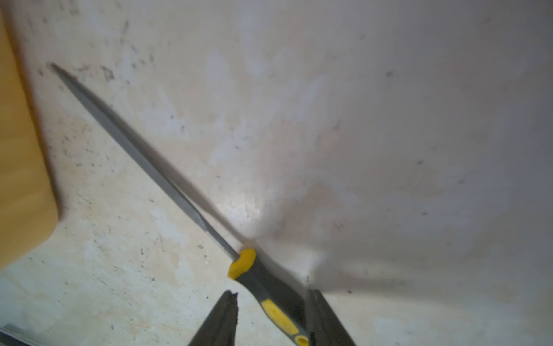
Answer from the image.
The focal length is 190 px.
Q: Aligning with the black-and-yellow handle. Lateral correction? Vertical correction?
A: right: 4 mm, then down: 7 mm
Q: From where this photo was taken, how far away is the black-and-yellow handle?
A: approximately 98 mm
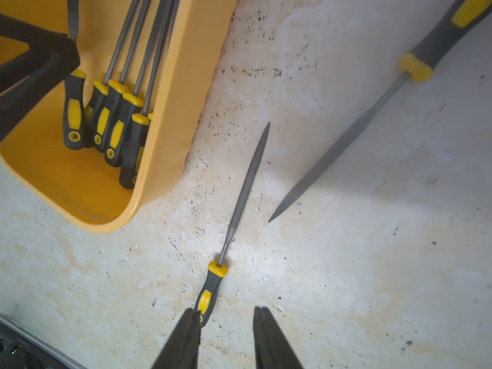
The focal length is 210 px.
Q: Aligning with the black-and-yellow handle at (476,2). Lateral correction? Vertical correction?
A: right: 111 mm, then up: 114 mm
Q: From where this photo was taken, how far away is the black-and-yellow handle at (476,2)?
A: approximately 96 mm
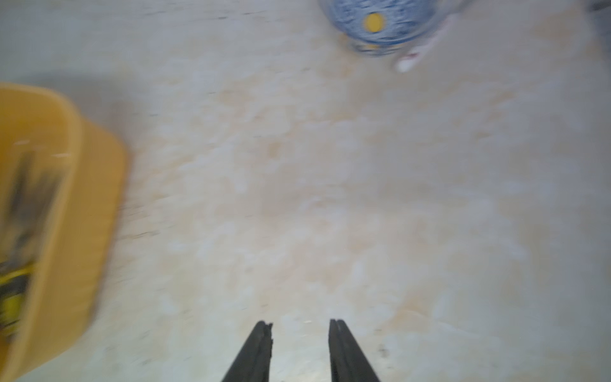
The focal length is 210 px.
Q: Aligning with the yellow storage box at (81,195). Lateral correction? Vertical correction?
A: left: 194 mm, then up: 8 mm
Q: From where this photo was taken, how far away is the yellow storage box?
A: approximately 187 mm
